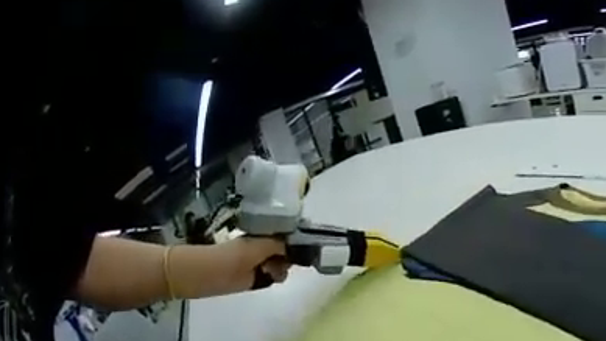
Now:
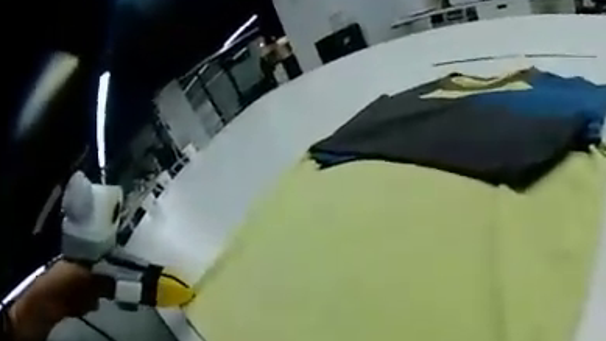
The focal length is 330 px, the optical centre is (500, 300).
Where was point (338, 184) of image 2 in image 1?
[382, 337]
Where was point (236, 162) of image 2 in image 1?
hidden
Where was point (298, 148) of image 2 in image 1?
hidden
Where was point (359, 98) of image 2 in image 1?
[439, 199]
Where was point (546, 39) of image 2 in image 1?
out of view
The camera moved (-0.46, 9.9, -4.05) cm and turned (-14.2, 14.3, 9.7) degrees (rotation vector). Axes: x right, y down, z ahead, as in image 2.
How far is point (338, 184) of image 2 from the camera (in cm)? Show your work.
In image 1: (382, 337)
Lens distortion: too large to triangulate
Depth by eye ≈ 26.4 cm
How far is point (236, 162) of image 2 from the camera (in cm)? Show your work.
In image 1: hidden, so can't triangulate
Depth by eye ≈ 46.5 cm
